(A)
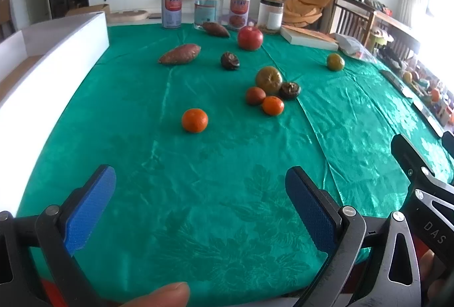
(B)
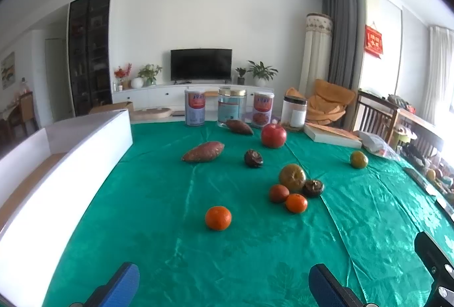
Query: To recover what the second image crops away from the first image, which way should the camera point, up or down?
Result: down
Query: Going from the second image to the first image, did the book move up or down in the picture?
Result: up
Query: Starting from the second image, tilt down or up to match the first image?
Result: down
